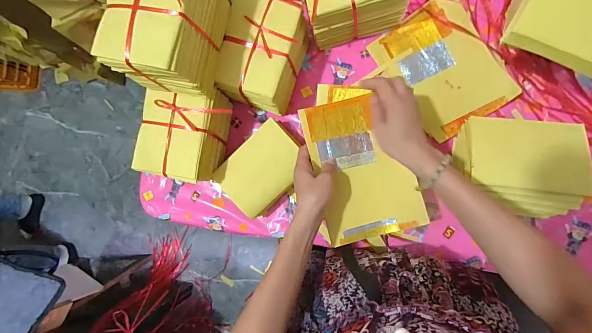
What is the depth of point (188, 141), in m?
0.529
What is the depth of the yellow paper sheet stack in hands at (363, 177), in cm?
51.4
